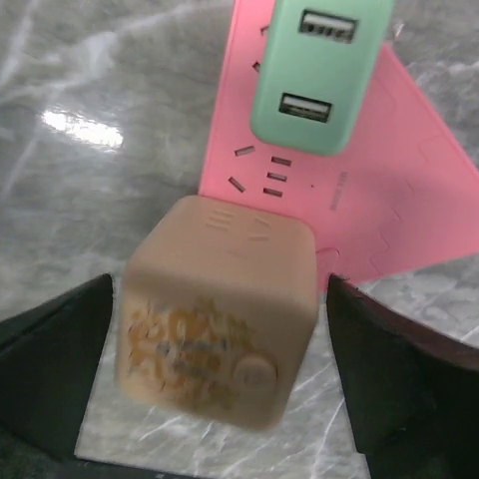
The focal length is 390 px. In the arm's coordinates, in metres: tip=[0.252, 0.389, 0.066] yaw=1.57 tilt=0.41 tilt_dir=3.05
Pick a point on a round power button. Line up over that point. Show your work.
Round power button: at (255, 373)
Going straight down, the gripper lands at: (217, 286)
Error right in the image ≈ 0.012 m
Error up in the image ≈ -0.003 m
Image right, in the arm's axes = (cos(yaw), sin(yaw)) = (cos(1.57), sin(1.57)) = (0.001, 1.000)
Image up, in the arm's axes = (-sin(yaw), cos(yaw)) = (-1.000, 0.001)
Move = error right * image right + error up * image up = 0.012 * (0.001, 1.000) + (-0.003) * (-1.000, 0.001) = (0.003, 0.012) m
Target = tip + move = (0.252, 0.389) + (0.003, 0.012) = (0.255, 0.401) m
Distance to move = sqrt(0.003^2 + 0.012^2) = 0.012 m
Lined up already (within 0.02 m)? 0.012 < 0.02, so yes
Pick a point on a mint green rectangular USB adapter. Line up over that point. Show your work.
Mint green rectangular USB adapter: at (324, 42)
Going straight down, the gripper lands at: (217, 286)
Error right in the image ≈ 0.027 m
Error up in the image ≈ 0.083 m
Image right, in the arm's axes = (cos(yaw), sin(yaw)) = (cos(1.57), sin(1.57)) = (0.001, 1.000)
Image up, in the arm's axes = (-sin(yaw), cos(yaw)) = (-1.000, 0.001)
Move = error right * image right + error up * image up = 0.027 * (0.001, 1.000) + 0.083 * (-1.000, 0.001) = (-0.083, 0.027) m
Target = tip + move = (0.252, 0.389) + (-0.083, 0.027) = (0.169, 0.416) m
Distance to move = sqrt((-0.083)^2 + 0.027^2) = 0.087 m
Lined up already (within 0.02 m)? 0.087 >= 0.02, so no
